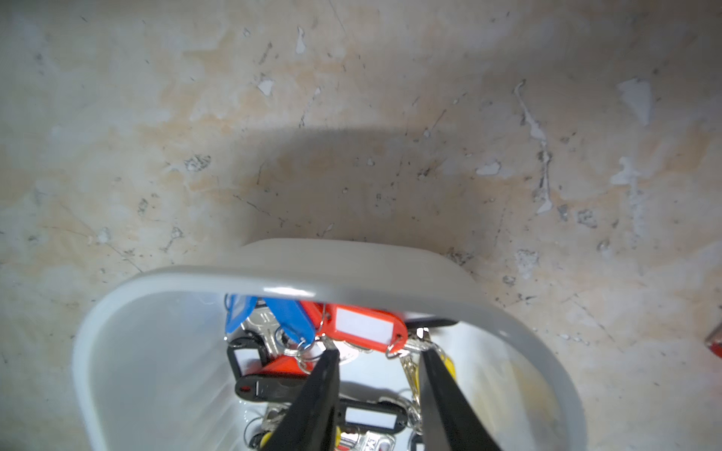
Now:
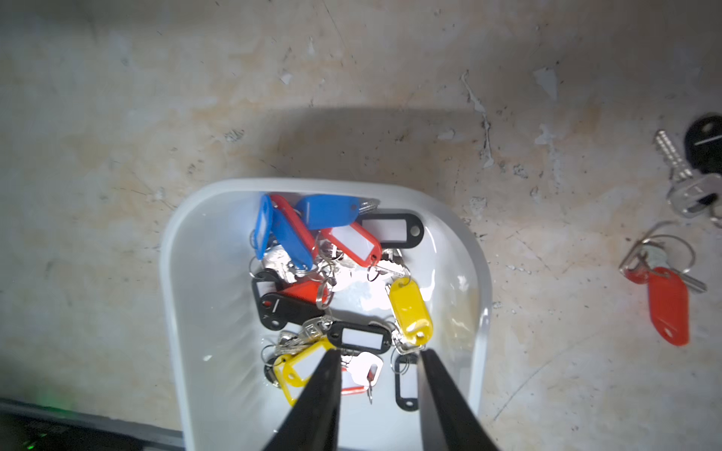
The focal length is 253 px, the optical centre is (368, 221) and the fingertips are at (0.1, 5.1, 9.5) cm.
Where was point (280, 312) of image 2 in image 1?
[265, 394]
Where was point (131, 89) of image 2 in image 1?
[52, 98]
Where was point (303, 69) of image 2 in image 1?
[289, 74]
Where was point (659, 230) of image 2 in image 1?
out of view
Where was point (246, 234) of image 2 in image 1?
[219, 296]
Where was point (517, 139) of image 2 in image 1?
[588, 176]
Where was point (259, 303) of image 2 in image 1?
[237, 383]
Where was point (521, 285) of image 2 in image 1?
[575, 358]
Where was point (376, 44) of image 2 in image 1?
[395, 39]
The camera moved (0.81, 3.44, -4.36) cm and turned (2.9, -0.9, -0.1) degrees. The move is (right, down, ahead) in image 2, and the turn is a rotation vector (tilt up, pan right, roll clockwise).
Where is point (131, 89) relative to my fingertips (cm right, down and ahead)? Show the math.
Same point in image 1: (52, 98)
Lens distortion: small
With the camera's turn undone = (52, 98) rotated by (-2.9, 0.9, 0.1) degrees = (69, 115)
Parallax in x = 69 - 131 = -62 px
Pixels from centre = 69 - 368 = -299 px
Depth = (focal length * move right - pixels from centre * move ahead) / parallax = (253 * 0.81 - (-299) * (-4.36)) / (-62) = (204.93 - 1303.64) / (-62) = -1098.71 / (-62) = 17.7 cm
Right of the camera: about -16.7 cm
Down from the camera: about -8.6 cm
From the fingertips = (right, down, depth) - fingertips = (-16.7, -8.6, 17.7) - (0.1, 5.1, 9.5) = (-16.8, -13.7, 8.2) cm
Would the fingertips close on that exact spot? no
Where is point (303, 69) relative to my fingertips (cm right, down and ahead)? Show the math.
Same point in image 1: (289, 74)
Lens distortion: small, but non-square pixels can throw off triangulation
Depth: about 16.2 cm
Right of the camera: about -4.2 cm
Down from the camera: about -9.1 cm
From the fingertips = (right, down, depth) - fingertips = (-4.2, -9.1, 16.2) - (0.1, 5.1, 9.5) = (-4.3, -14.2, 6.7) cm
Would the fingertips close on that exact spot? no
